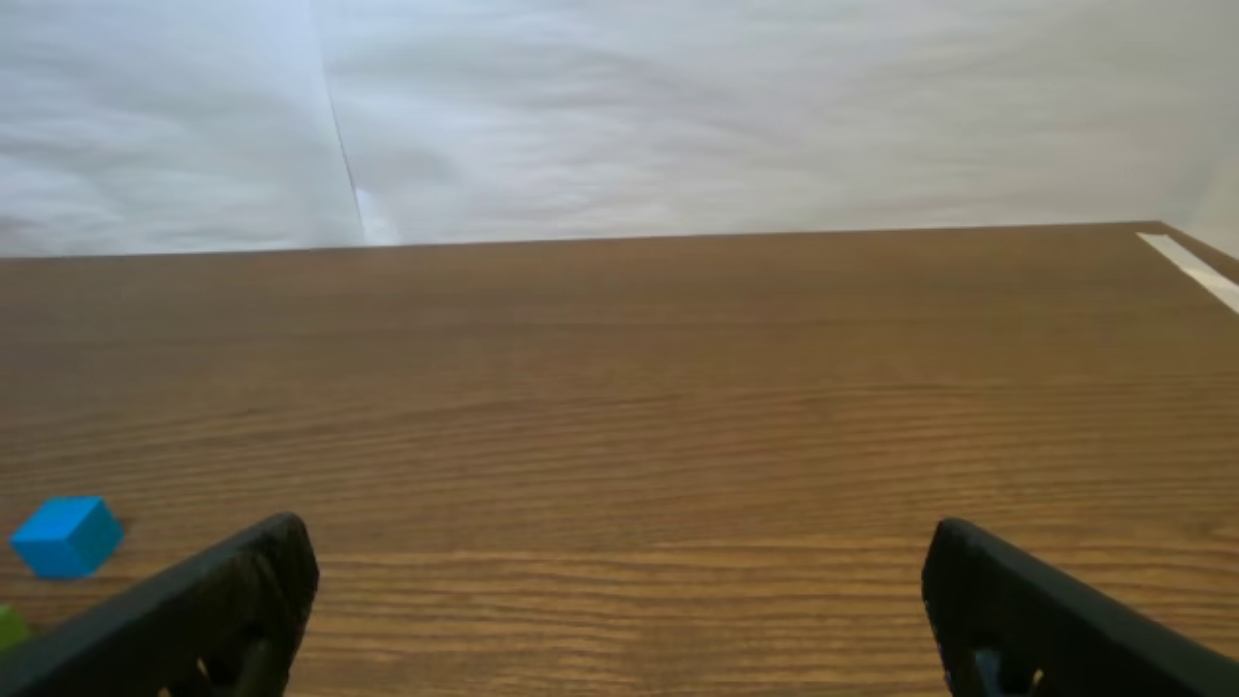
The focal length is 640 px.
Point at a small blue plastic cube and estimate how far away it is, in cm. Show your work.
Position in the image: (66, 541)
Edges: (42, 507), (97, 567)
Apparent size = sqrt((97 - 42)^2 + (567 - 507)^2) = 81 px
Actual size ≈ 4.0 cm
Depth = focal length * actual size / apparent size = 640 * 4.0 / 81 = 31.6 cm
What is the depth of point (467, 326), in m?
0.509
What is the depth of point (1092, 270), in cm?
56.0
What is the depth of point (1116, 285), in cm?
53.5
